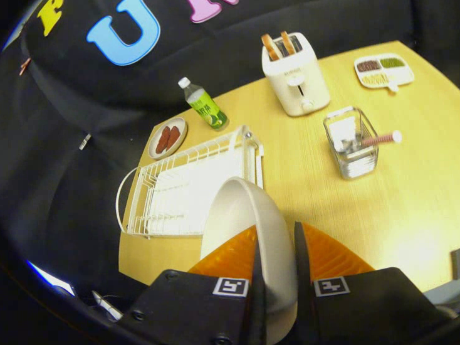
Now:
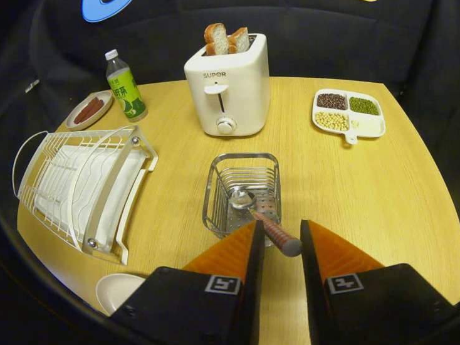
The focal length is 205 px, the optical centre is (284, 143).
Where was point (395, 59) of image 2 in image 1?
[399, 18]
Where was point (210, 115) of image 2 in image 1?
[294, 101]
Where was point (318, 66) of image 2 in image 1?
[341, 42]
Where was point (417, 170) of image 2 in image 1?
[446, 99]
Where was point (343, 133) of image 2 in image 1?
[387, 85]
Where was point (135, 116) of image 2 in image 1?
[221, 125]
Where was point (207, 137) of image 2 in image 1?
[293, 118]
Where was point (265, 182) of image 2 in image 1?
[354, 130]
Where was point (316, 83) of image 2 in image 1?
[349, 56]
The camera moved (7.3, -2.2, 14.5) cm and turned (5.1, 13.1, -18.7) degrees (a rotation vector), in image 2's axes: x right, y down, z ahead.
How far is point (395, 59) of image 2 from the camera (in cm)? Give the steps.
In image 1: (399, 18)
Lens distortion: too large to triangulate
Estimated depth ≈ 63.4 cm
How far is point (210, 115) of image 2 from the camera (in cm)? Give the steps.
In image 1: (294, 101)
Lens distortion: too large to triangulate
Estimated depth ≈ 33.3 cm
